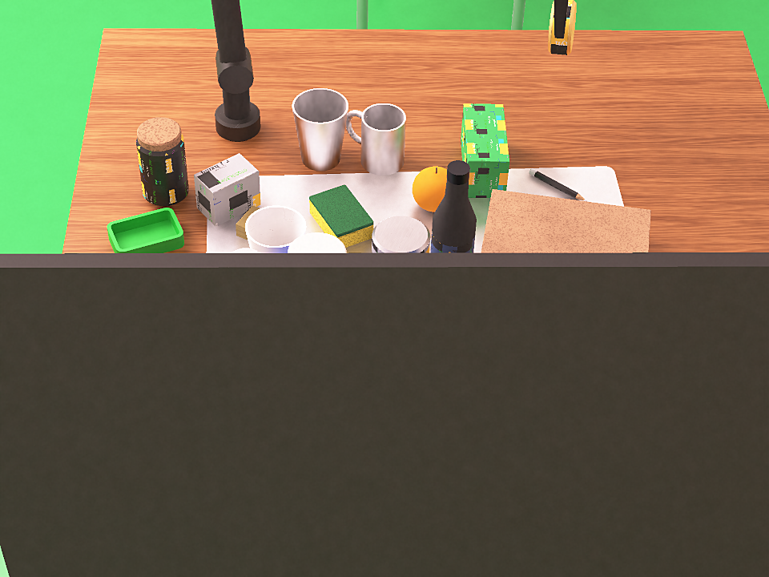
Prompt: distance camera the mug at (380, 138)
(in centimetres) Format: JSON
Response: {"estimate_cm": 219}

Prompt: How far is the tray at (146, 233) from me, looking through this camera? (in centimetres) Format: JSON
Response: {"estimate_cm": 214}

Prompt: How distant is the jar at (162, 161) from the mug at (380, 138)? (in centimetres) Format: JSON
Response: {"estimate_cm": 33}

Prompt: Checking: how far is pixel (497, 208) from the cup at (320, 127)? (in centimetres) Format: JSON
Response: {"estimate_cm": 29}

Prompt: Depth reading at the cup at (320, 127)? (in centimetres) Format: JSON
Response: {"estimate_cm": 217}

